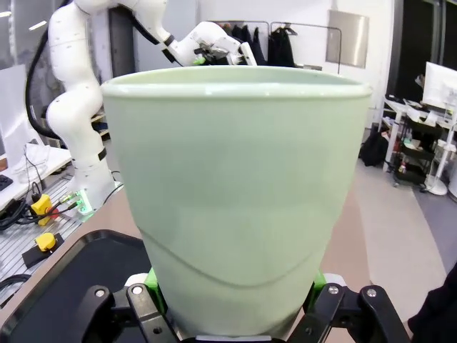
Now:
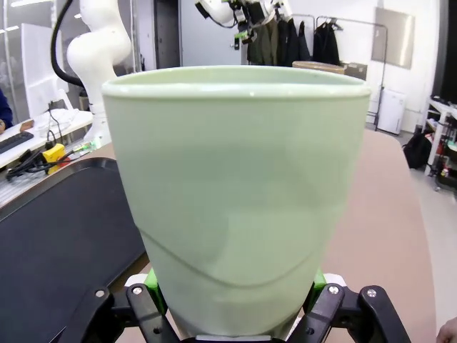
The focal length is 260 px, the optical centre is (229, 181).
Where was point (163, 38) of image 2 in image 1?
[118, 49]
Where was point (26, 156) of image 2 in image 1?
[11, 206]
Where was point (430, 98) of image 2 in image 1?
[386, 98]
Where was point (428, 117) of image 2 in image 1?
[384, 115]
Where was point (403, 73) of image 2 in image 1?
[357, 73]
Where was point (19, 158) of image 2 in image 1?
[5, 208]
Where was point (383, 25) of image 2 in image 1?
[337, 27]
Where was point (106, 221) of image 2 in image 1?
hidden
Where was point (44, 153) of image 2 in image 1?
[32, 206]
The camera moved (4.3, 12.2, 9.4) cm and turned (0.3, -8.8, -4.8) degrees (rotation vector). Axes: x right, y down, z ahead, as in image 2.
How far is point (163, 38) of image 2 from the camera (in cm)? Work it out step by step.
Same point in image 1: (118, 49)
Lens distortion: too large to triangulate
Depth by eye ~ 458.7 cm
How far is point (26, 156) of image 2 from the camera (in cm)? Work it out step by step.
Same point in image 1: (11, 206)
Lens distortion: too large to triangulate
Depth by eye ~ 71.5 cm
